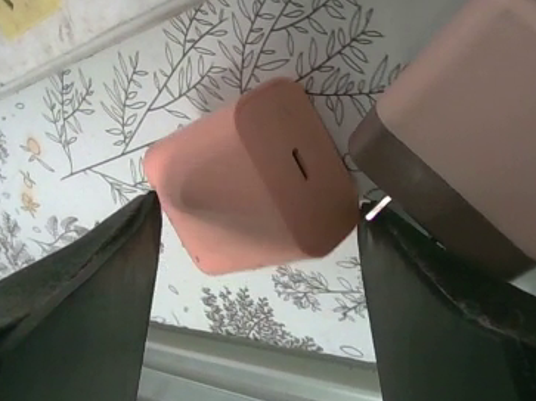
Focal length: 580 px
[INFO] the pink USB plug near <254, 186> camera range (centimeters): 13
